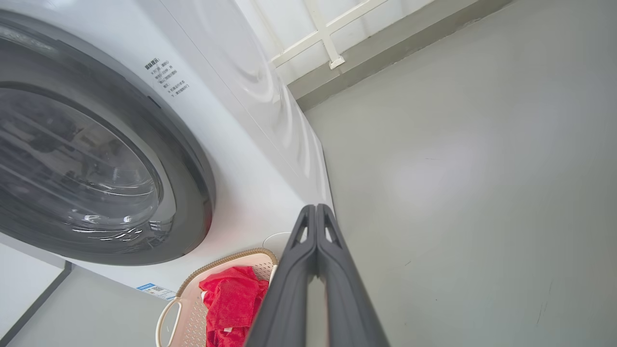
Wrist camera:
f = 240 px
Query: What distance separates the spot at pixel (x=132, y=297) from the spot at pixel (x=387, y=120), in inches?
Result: 48.6
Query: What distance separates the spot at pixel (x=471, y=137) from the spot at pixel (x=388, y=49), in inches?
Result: 26.1
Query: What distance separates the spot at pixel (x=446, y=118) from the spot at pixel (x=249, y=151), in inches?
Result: 25.1
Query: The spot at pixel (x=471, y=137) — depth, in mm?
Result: 630
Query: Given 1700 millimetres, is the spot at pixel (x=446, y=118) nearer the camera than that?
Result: yep
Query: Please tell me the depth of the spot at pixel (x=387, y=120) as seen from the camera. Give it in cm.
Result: 85.7
